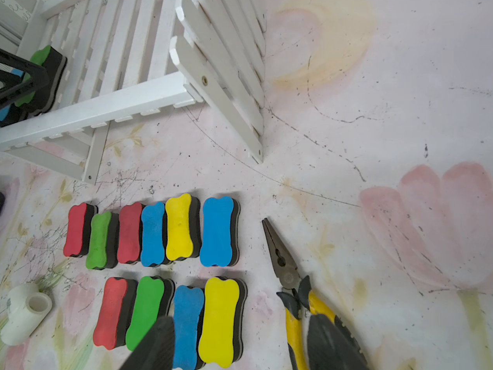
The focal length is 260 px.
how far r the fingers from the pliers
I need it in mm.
160 mm

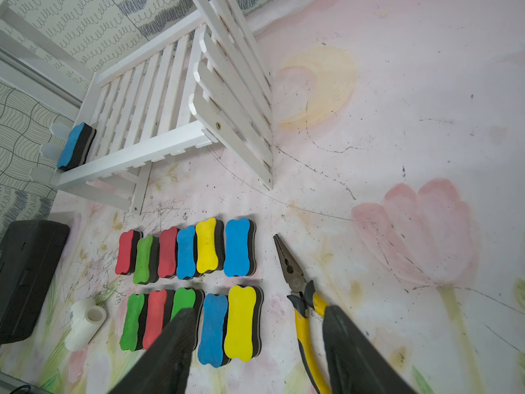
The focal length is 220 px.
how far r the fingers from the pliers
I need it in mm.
162 mm

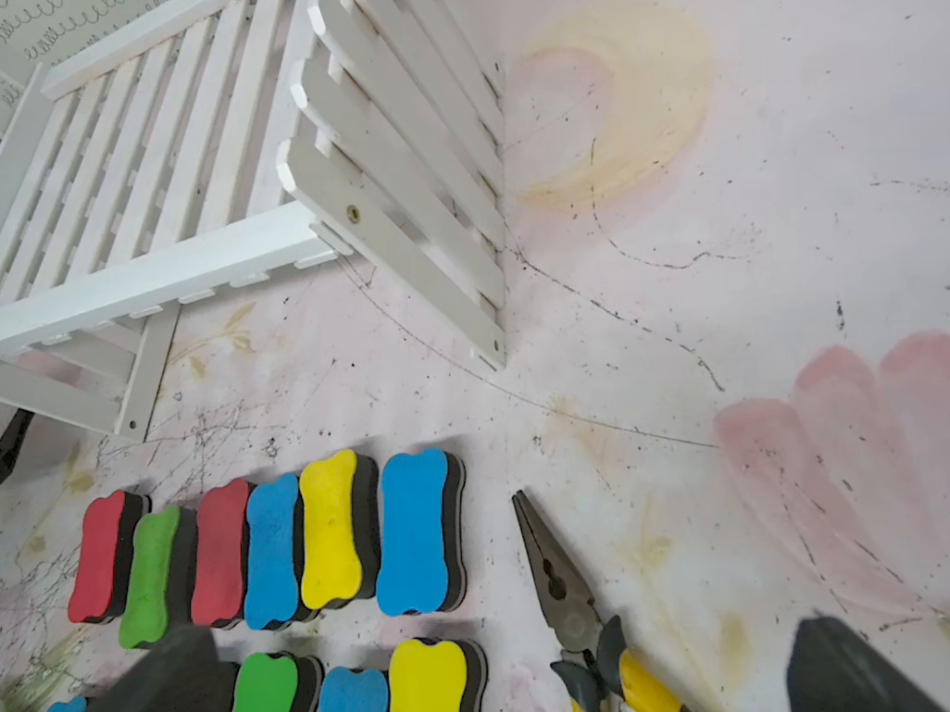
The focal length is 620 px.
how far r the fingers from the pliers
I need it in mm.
177 mm

